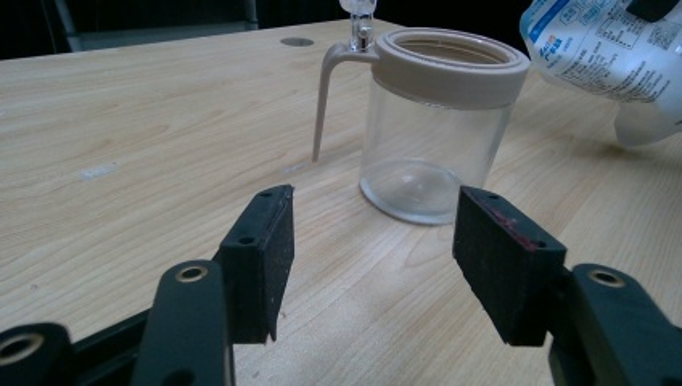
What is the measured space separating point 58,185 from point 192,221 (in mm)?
93

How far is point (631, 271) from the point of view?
0.629 ft

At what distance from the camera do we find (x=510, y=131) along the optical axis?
1.066 ft

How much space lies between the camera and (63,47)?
1.29 metres

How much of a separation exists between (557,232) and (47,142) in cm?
35.2

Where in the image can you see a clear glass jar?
(438,121)

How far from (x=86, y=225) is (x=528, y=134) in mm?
346

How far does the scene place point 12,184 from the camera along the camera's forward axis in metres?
0.21

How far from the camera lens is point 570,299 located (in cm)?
6.5

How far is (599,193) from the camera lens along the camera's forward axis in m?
0.25

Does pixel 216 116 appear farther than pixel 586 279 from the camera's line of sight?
Yes

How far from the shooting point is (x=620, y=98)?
266mm

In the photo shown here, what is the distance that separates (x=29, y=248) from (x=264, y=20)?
1800 millimetres

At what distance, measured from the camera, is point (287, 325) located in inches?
5.92

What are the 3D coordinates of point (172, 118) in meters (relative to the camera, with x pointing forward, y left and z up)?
(0.293, 0.142, 0.063)

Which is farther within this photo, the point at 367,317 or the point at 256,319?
the point at 367,317

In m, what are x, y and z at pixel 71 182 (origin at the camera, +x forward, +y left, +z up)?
(0.215, 0.168, 0.007)

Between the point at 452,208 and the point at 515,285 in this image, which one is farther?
the point at 452,208
